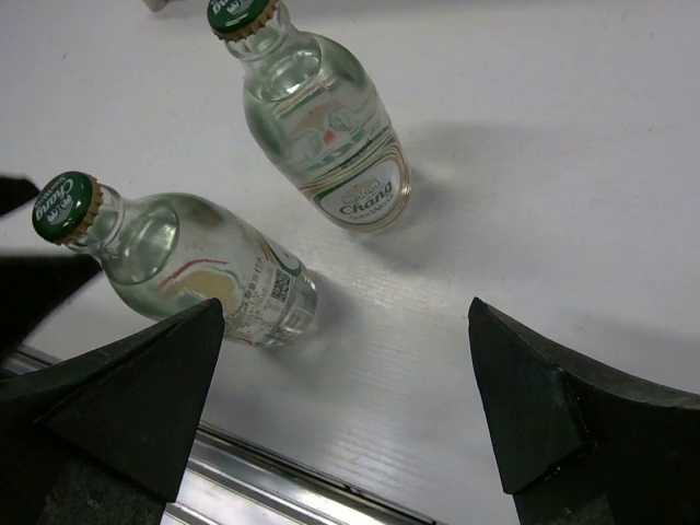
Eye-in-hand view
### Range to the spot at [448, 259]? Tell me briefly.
Around 270 millimeters.

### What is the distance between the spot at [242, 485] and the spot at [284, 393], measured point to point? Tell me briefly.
~61 millimeters

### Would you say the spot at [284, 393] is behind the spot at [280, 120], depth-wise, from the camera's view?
yep

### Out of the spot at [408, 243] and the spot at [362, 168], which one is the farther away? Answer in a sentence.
The spot at [408, 243] sits farther back.

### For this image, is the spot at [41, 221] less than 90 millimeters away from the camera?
nope

